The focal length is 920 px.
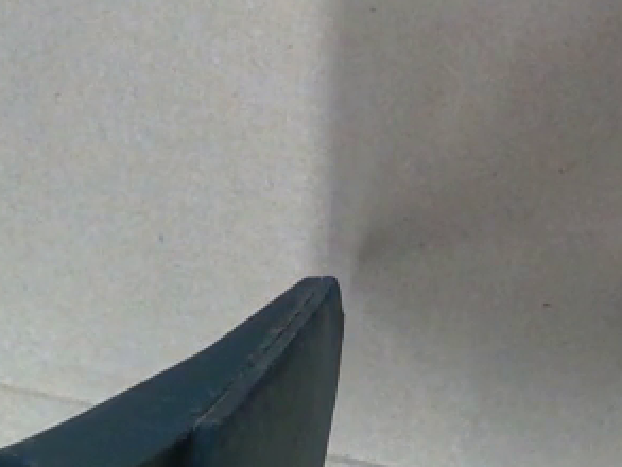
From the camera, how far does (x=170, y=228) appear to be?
16.6 cm

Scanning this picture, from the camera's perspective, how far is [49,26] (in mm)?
162

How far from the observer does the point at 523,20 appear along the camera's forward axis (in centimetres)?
13.3

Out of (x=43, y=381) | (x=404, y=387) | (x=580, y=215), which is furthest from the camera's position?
(x=43, y=381)

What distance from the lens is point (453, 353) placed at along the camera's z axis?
0.16m

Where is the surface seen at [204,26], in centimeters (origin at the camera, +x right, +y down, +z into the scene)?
(-1.6, -3.3, 15.2)

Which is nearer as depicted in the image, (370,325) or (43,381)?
(370,325)

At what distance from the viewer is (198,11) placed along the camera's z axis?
151 millimetres

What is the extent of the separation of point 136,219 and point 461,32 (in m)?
0.07

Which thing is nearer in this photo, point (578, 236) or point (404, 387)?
point (578, 236)

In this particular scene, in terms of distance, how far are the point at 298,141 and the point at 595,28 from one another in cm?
5.1

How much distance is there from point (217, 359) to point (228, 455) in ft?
0.07

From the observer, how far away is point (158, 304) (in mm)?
173

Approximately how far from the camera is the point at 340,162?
5.95 inches

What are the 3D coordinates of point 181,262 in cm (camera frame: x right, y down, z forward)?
(-2.1, 0.5, 16.8)

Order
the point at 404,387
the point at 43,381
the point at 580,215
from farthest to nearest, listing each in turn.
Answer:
the point at 43,381
the point at 404,387
the point at 580,215

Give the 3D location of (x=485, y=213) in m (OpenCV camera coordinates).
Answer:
(0.028, -0.003, 0.146)

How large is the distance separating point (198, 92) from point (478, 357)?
64 mm

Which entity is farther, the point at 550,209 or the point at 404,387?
the point at 404,387

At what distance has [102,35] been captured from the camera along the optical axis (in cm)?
15.9

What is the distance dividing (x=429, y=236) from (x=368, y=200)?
0.46 inches

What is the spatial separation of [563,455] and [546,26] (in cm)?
7.4

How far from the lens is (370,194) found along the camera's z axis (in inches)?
5.95
